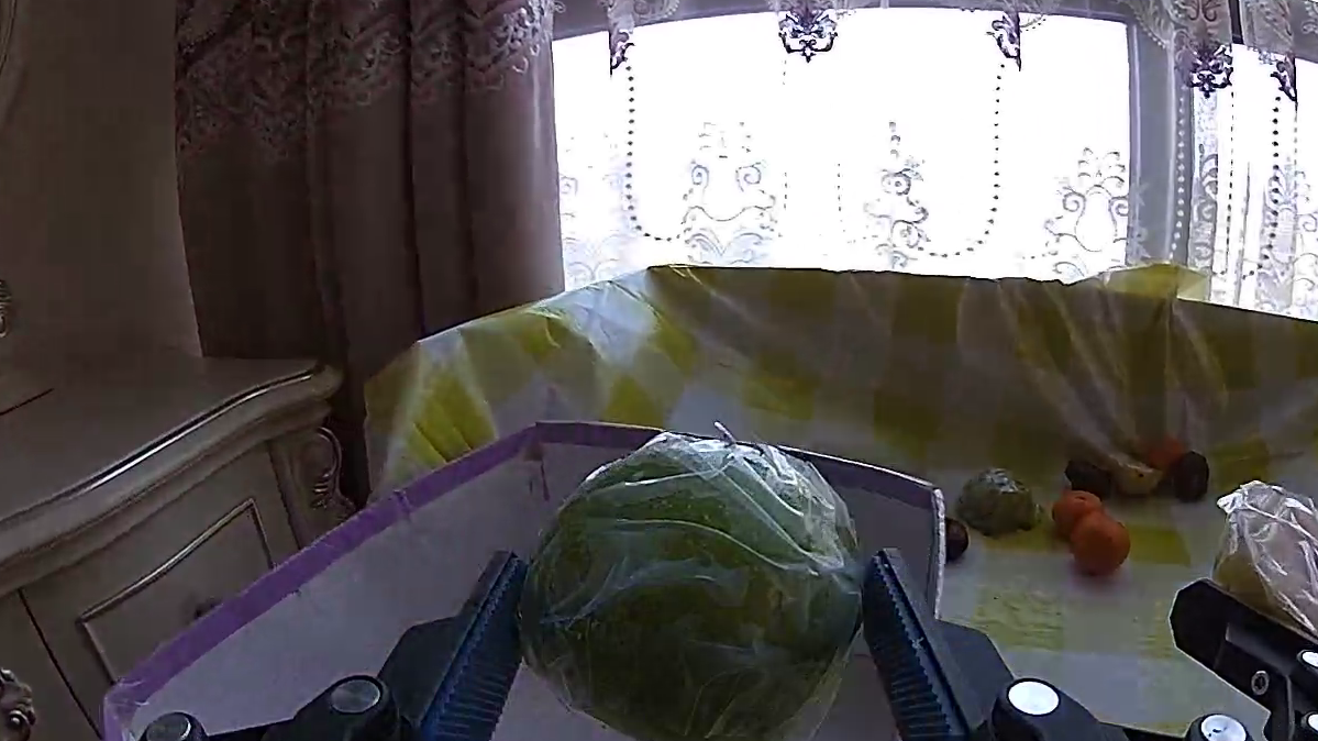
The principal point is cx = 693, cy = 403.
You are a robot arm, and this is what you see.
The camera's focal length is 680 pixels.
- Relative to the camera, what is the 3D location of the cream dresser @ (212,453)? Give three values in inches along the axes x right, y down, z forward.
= -15.6, 1.8, 17.5
